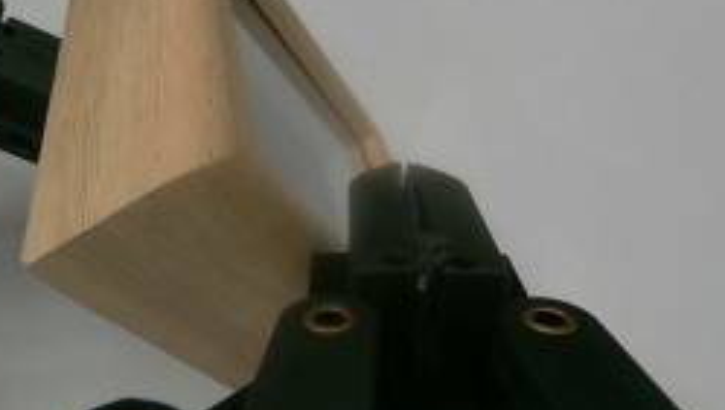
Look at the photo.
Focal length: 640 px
If you stretched a string from the spot at (286, 332) straight to the spot at (516, 193), how long would it be?
1: 6.9 in
2: 12.2 in
3: 21.5 in
4: 38.0 in
1: 6.9 in
How far from the spot at (179, 315) is the spot at (176, 242)?
0.6 in.
What's the camera's distance to the spot at (176, 242)?
1: 0.7 in
2: 1.2 in
3: 1.9 in
4: 3.0 in
4: 3.0 in
Guess how far the spot at (639, 312) is from the lens.
1: 16.3 in
2: 7.6 in
3: 11.1 in
2: 7.6 in
For this image, determine the depth of the spot at (540, 181).
1: 9.2 in
2: 17.3 in
1: 9.2 in
Need the closer of the spot at (714, 149) and the spot at (286, 332) to the camera.
1: the spot at (286, 332)
2: the spot at (714, 149)
1: the spot at (286, 332)
